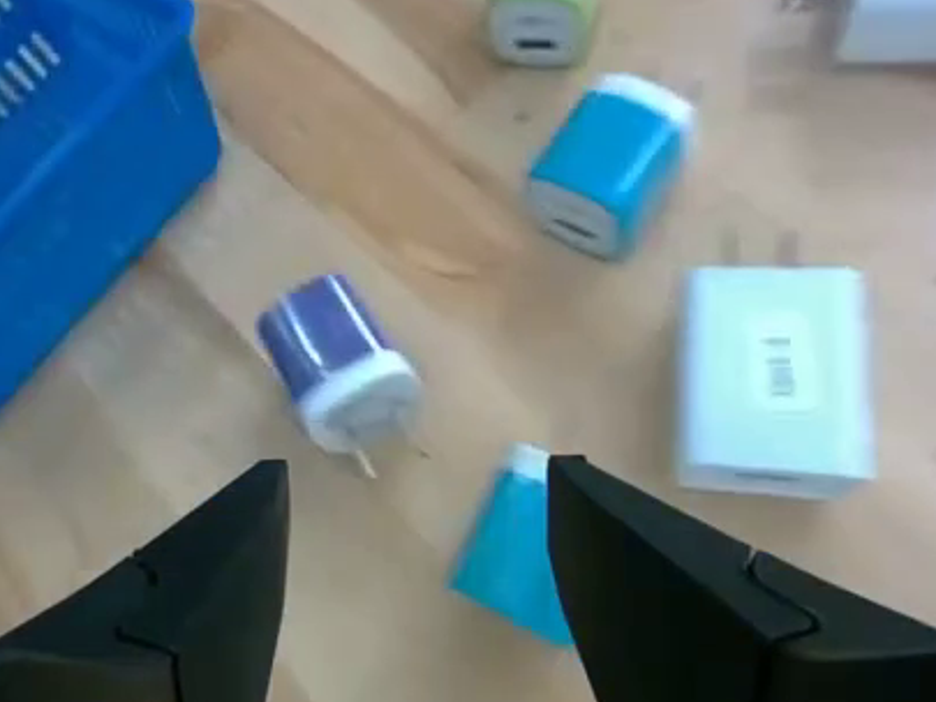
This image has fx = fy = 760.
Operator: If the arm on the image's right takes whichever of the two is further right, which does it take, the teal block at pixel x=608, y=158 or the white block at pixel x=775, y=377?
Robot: The white block
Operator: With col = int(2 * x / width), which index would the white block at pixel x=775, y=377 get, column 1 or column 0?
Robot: Column 1
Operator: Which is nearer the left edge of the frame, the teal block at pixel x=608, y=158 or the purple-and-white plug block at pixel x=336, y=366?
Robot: The purple-and-white plug block
